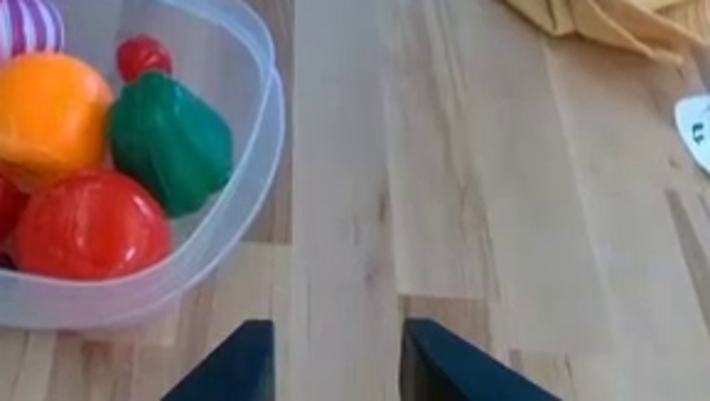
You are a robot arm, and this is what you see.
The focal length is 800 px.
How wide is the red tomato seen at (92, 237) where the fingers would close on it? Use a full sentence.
A gripper closing on the red tomato seen at (92, 237) needs an opening of about 5.3 centimeters.
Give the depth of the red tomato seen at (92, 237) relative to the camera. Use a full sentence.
The red tomato seen at (92, 237) appears at a camera distance of 27.5 centimeters.
